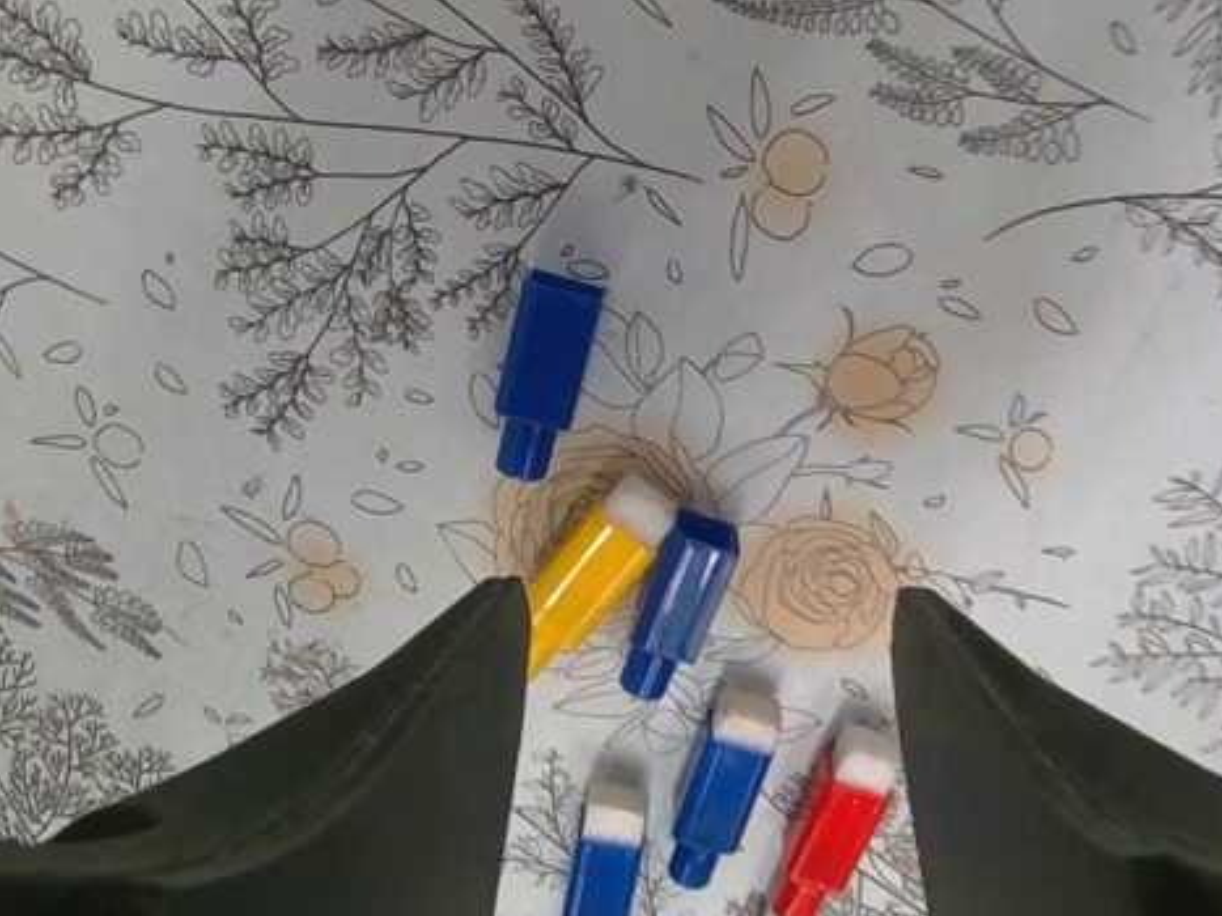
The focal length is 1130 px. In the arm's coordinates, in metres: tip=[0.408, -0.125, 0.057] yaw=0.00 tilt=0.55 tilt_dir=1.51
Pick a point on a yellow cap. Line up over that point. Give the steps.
Yellow cap: at (608, 550)
Spot straight below the gripper: (710, 485)
Gap right in the picture ≈ -0.018 m
Gap up in the picture ≈ -0.007 m
Picture right, in the arm's axes = (cos(yaw), sin(yaw)) = (cos(0.00), sin(0.00)) = (1.000, 0.000)
Picture up, in the arm's axes = (-sin(yaw), cos(yaw)) = (0.000, 1.000)
Move = gap right × picture right + gap up × picture up = -0.018 × (1.000, 0.000) + (-0.007) × (0.000, 1.000) = (-0.018, -0.007) m
New position = tip + move = (0.408, -0.125) + (-0.018, -0.007) = (0.390, -0.132) m
Length of the move = √((-0.018)² + (-0.007)²) = 0.019 m
Already lined up (within 0.02 m)? 0.019 < 0.02, so yes
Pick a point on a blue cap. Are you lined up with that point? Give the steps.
Blue cap: at (561, 302)
Spot straight below the gripper: (710, 485)
Gap right in the picture ≈ -0.024 m
Gap up in the picture ≈ 0.035 m
Picture right, in the arm's axes = (cos(yaw), sin(yaw)) = (cos(0.00), sin(0.00)) = (1.000, 0.000)
Picture up, in the arm's axes = (-sin(yaw), cos(yaw)) = (0.000, 1.000)
Move = gap right × picture right + gap up × picture up = -0.024 × (1.000, 0.000) + 0.035 × (0.000, 1.000) = (-0.024, 0.035) m
New position = tip + move = (0.408, -0.125) + (-0.024, 0.035) = (0.384, -0.090) m
Length of the move = √((-0.024)² + 0.035²) = 0.042 m
Lined up (within 0.02 m)? 0.042 ≥ 0.02, so no
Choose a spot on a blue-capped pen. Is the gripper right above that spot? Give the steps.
Blue-capped pen: at (731, 760)
Spot straight below the gripper: (710, 485)
Gap right in the picture ≈ 0.003 m
Gap up in the picture ≈ -0.048 m
Picture right, in the arm's axes = (cos(yaw), sin(yaw)) = (cos(0.00), sin(0.00)) = (1.000, 0.000)
Picture up, in the arm's axes = (-sin(yaw), cos(yaw)) = (0.000, 1.000)
Move = gap right × picture right + gap up × picture up = 0.003 × (1.000, 0.000) + (-0.048) × (0.000, 1.000) = (0.003, -0.048) m
New position = tip + move = (0.408, -0.125) + (0.003, -0.048) = (0.411, -0.173) m
Length of the move = √(0.003² + (-0.048)²) = 0.048 m
Lined up (within 0.02 m)? 0.048 ≥ 0.02, so no
